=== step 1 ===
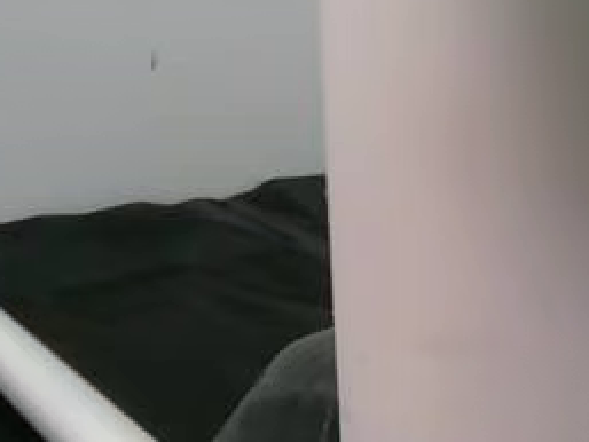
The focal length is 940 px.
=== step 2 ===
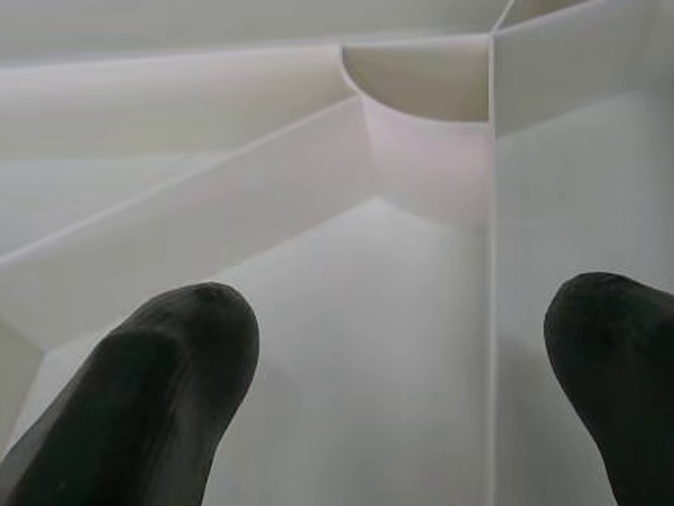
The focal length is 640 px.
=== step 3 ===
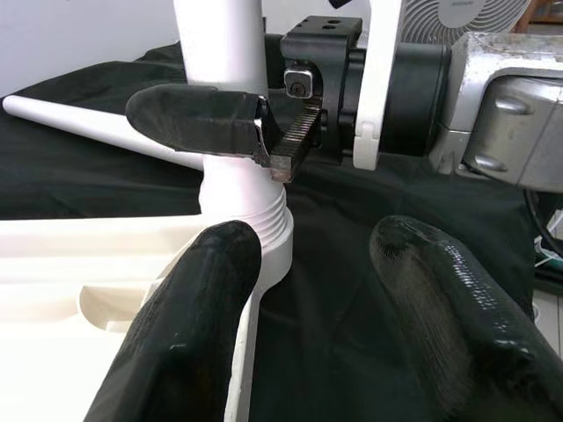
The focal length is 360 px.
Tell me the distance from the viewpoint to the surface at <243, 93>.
About 13.5 cm
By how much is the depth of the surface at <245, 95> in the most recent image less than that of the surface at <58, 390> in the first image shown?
34.7 cm
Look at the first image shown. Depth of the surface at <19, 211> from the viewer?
About 59.6 cm
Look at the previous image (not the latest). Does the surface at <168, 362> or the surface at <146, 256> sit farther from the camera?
The surface at <146, 256>
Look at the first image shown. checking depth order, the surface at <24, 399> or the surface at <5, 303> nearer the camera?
The surface at <24, 399>
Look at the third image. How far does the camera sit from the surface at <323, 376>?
About 19.5 cm
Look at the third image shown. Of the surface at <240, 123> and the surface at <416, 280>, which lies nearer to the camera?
The surface at <416, 280>
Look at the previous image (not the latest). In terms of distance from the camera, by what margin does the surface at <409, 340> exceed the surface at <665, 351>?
About 6.6 cm
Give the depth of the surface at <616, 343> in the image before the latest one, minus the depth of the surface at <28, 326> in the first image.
-49.1 cm
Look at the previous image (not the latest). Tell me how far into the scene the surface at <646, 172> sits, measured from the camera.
About 15.0 cm
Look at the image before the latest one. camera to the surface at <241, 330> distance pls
About 9.2 cm
